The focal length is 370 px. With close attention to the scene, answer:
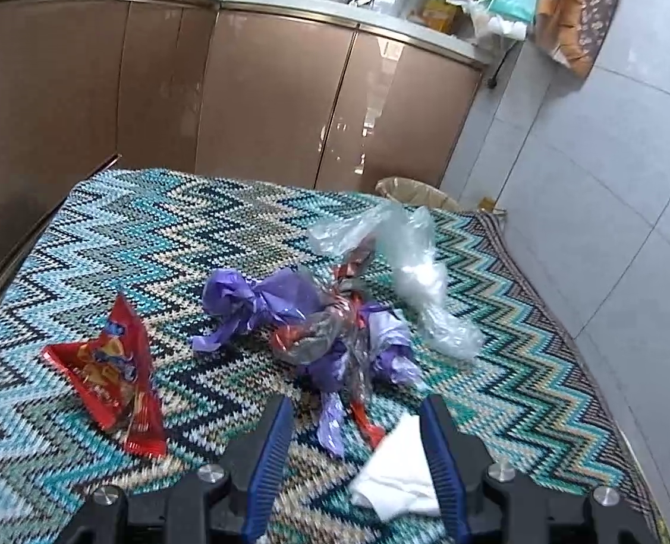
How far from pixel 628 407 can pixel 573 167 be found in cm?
63.7

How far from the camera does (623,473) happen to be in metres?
0.220

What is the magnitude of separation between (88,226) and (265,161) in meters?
0.988

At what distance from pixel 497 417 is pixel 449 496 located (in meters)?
0.224

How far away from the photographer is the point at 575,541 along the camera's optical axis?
0.051 metres

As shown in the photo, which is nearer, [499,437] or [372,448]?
[372,448]

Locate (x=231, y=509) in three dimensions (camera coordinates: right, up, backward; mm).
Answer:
(-24, -51, -66)

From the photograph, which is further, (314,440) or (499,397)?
(499,397)

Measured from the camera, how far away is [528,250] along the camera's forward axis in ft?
3.240

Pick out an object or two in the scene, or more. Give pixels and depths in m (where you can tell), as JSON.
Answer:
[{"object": "crumpled clear plastic bag", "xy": [409, 271]}, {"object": "zigzag rug", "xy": [135, 241], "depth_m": 0.325}, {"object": "red snack packet", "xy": [111, 378], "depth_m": 0.174}, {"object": "white tissue", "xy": [398, 478], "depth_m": 0.183}, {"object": "brown cabinets", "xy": [271, 104], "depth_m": 1.127}]

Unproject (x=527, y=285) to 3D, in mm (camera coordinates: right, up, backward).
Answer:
(251, -14, -432)

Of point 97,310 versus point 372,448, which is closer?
point 372,448

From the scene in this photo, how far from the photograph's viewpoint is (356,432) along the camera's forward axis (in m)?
0.225

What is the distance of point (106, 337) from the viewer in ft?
0.539

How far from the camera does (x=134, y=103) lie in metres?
0.603

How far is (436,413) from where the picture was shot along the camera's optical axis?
0.099 m

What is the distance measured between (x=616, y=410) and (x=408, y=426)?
0.685 m

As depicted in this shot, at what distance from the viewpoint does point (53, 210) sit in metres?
0.407
